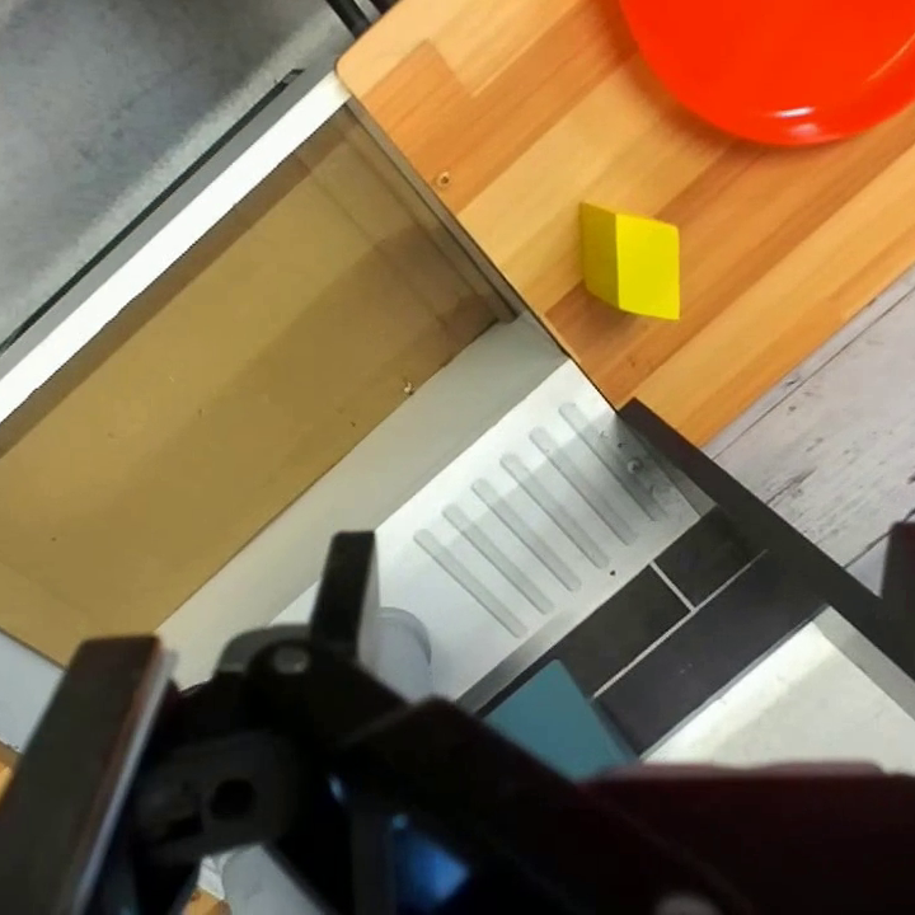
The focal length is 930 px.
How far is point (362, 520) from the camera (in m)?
0.47
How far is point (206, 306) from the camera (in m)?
0.48
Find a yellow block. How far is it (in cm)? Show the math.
Position in the image: (634, 263)
Opposite edges: (628, 213), (630, 314)
Apparent size = √((630 − 628)² + (314 − 213)²) = 101 px
Real size ≈ 4.2 cm
Depth = focal length × real size / apparent size = 930 × 4.2 / 101 = 38.7 cm
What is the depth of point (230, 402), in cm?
50.4
